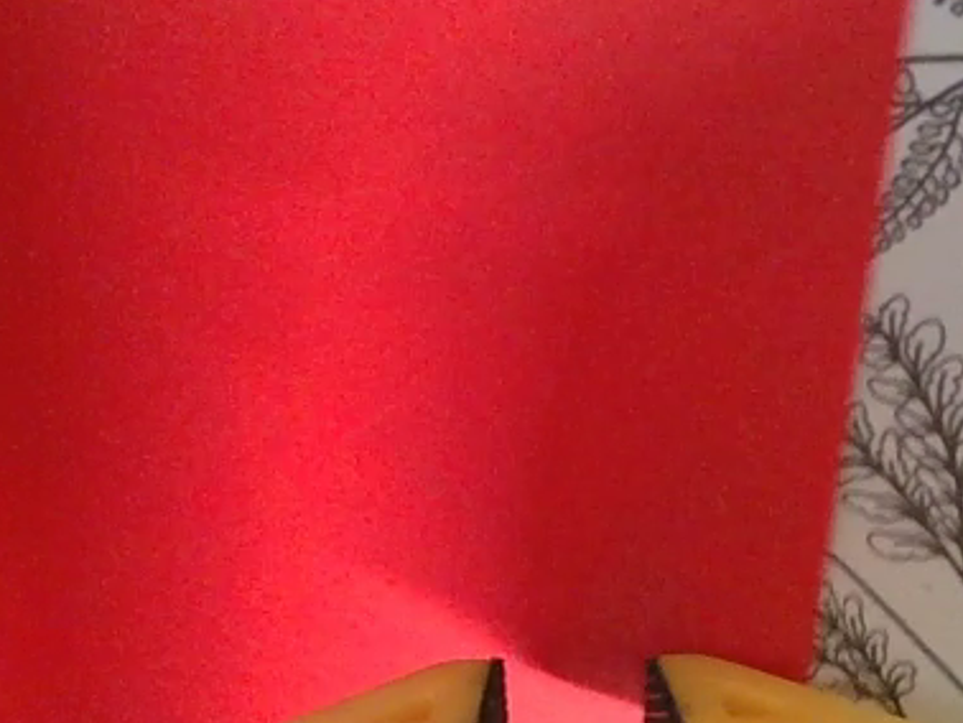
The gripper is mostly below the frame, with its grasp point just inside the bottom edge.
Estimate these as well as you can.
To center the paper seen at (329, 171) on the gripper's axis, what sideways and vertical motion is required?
Left by 2.3 cm, up by 4.5 cm
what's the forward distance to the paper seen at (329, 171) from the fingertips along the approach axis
2.2 cm
